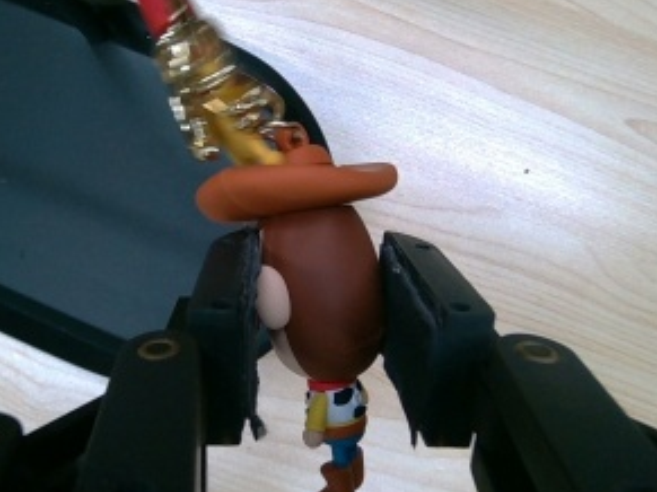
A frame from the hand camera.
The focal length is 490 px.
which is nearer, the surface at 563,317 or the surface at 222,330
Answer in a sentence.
From the camera's viewpoint, the closer of the surface at 563,317 and the surface at 222,330 is the surface at 222,330.

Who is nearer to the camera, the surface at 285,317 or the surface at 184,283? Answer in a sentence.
Out of the surface at 285,317 and the surface at 184,283, closest to the camera is the surface at 285,317.

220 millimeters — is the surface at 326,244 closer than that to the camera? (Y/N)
Y

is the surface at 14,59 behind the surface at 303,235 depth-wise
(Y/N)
Y

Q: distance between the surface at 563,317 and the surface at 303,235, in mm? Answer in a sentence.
The surface at 563,317 and the surface at 303,235 are 188 millimeters apart.

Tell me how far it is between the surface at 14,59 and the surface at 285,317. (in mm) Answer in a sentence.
Taking depth into account, the surface at 14,59 and the surface at 285,317 are 226 millimeters apart.

